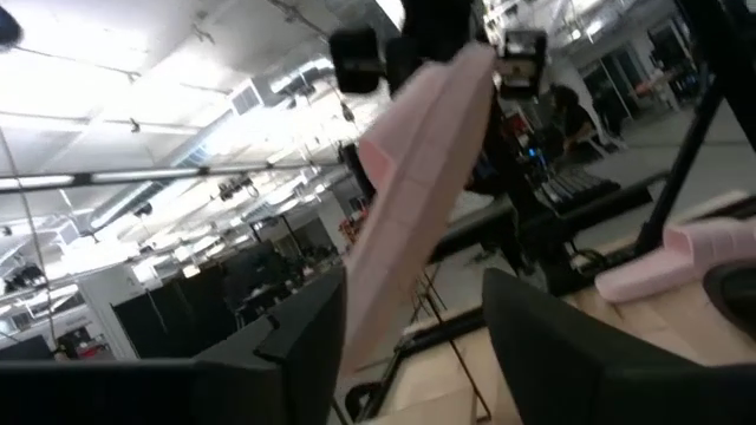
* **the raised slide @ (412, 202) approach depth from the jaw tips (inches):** 2.7
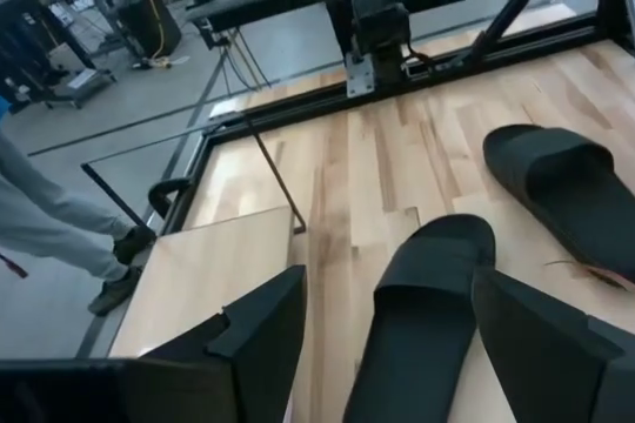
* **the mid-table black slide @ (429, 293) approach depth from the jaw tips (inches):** 8.0
